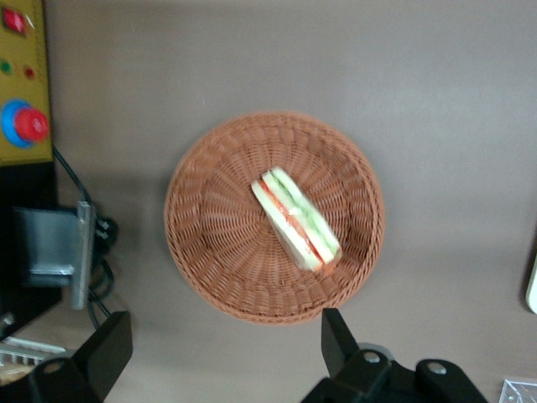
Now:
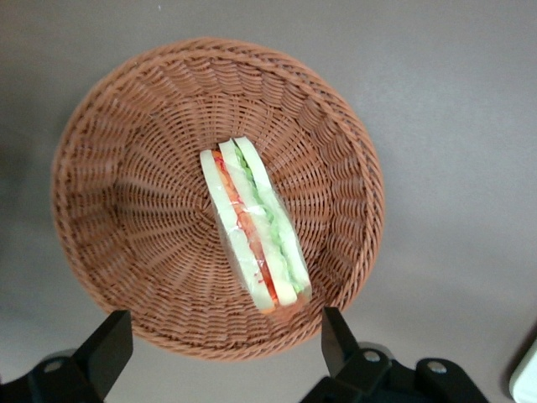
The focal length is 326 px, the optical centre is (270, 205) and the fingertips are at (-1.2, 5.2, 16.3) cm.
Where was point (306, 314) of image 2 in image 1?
[348, 277]
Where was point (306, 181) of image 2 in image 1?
[325, 186]
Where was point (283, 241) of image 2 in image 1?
[317, 225]
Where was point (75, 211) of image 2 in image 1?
[182, 243]
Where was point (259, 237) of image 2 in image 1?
[302, 226]
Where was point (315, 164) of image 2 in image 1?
[327, 173]
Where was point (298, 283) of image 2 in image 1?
[332, 247]
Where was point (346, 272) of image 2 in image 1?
[367, 240]
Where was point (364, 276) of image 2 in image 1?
[380, 240]
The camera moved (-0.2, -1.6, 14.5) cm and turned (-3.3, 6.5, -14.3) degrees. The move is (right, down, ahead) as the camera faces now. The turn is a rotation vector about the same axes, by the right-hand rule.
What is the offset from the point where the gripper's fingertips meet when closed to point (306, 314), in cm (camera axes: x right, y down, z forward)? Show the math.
In image 1: (348, 277)
Lens distortion: small
Corrected for the turn = (348, 277) rotated by (3.3, -6.5, 14.3) degrees = (292, 269)
Parallax in y = 269 - 314 = -45 px
Pixels from centre = 269 - 205 = 64 px
Depth = (focal length · move down - pixels from centre · move ahead) / parallax = (326 · (-1.6) - 64 · 14.5) / (-45) = (-521.6 - 928) / (-45) = -1449.6 / (-45) = 32.2 cm
Right of the camera = (x - centre x) · depth / focal length = (306 - 270) · 32.2 / 326 = 3.6 cm
Down from the camera = (y - centre y) · depth / focal length = (314 - 205) · 32.2 / 326 = 10.8 cm
Offset = (right, down, depth) - fingertips = (3.6, 10.8, 32.2) - (-1.2, 5.2, 16.3) = (4.8, 5.6, 15.9) cm
Between the fingers? no
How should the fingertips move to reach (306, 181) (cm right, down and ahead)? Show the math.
In image 1: (325, 186)
Lens distortion: small
Corrected for the turn = (325, 186) rotated by (3.3, -6.5, 14.3) degrees = (293, 177)
Parallax in x = 293 - 306 = -13 px
Pixels from centre = 293 - 270 = 23 px
Depth = (focal length · move right - pixels from centre · move ahead) / parallax = (326 · (-0.2) - 23 · 14.5) / (-13) = (-65.2 - 333.5) / (-13) = -398.7 / (-13) = 30.7 cm
Right of the camera = (x - centre x) · depth / focal length = (306 - 270) · 30.7 / 326 = 3.4 cm
Down from the camera = (y - centre y) · depth / focal length = (181 - 205) · 30.7 / 326 = -2.3 cm
Offset = (right, down, depth) - fingertips = (3.4, -2.3, 30.7) - (-1.2, 5.2, 16.3) = (4.6, -7.5, 14.4) cm
Between the fingers? no
